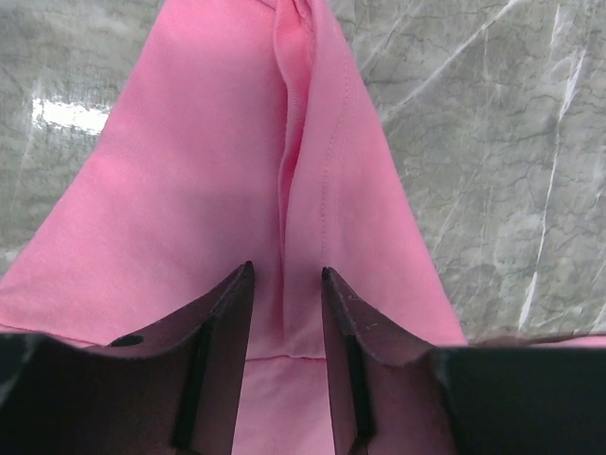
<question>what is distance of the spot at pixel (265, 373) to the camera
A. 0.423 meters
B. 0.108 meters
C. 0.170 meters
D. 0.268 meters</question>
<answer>C</answer>
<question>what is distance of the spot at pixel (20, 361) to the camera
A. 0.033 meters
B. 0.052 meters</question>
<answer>A</answer>
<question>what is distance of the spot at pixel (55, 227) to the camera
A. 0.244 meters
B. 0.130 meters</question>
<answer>B</answer>
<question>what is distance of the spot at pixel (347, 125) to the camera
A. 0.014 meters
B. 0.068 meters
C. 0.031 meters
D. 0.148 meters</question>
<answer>D</answer>
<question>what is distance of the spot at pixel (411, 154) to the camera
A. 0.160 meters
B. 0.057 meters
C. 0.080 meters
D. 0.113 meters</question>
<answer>A</answer>
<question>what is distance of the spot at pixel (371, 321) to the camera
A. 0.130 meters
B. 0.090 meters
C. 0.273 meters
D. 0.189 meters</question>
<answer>B</answer>
